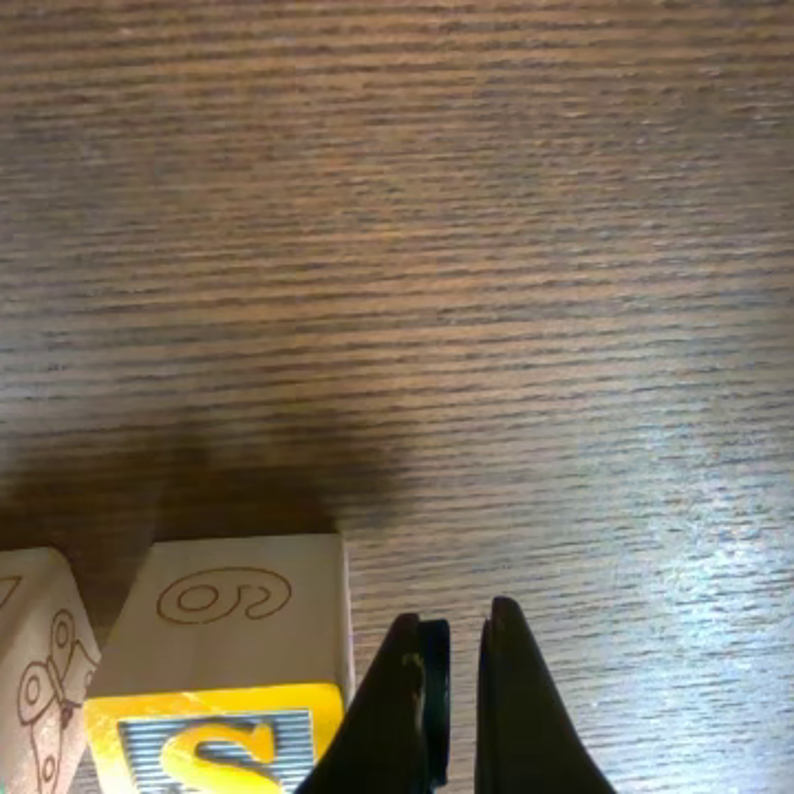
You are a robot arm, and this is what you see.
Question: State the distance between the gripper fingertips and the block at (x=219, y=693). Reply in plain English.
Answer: Measured from the fingertips, the block at (x=219, y=693) is 1 inch away.

